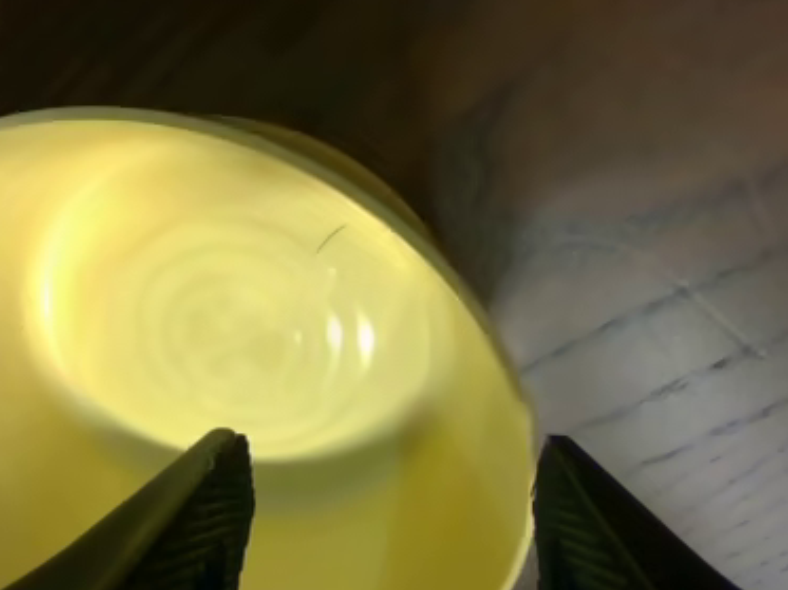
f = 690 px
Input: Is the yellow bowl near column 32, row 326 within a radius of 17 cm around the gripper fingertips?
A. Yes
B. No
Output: A
